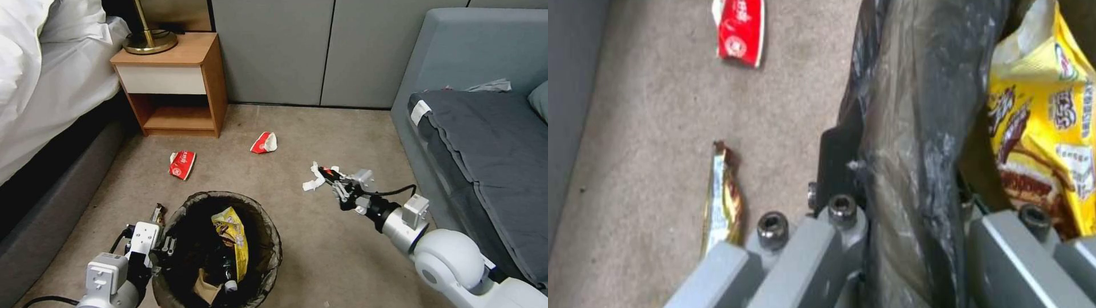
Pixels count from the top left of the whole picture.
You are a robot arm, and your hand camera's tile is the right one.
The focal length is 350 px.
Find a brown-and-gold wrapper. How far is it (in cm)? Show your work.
Pixel: (724, 198)
Edges: (708, 198), (743, 201)
Apparent span = sqrt((743 - 708)^2 + (201 - 198)^2) = 35 px
True span ≈ 5.7 cm
Distance = focal length * true span / apparent span = 350 * 5.7 / 35 = 57.0 cm
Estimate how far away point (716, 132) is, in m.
0.66
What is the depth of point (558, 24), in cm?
67.5
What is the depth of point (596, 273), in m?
0.57
